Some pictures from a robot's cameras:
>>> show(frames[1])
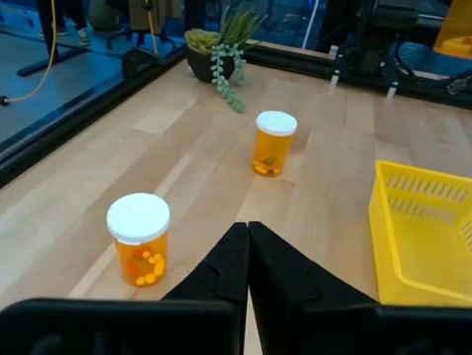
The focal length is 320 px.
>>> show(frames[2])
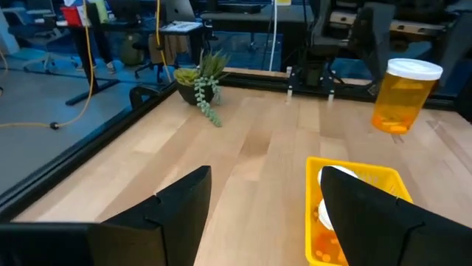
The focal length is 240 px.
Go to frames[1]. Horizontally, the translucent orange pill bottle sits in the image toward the left.
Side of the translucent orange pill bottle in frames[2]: right.
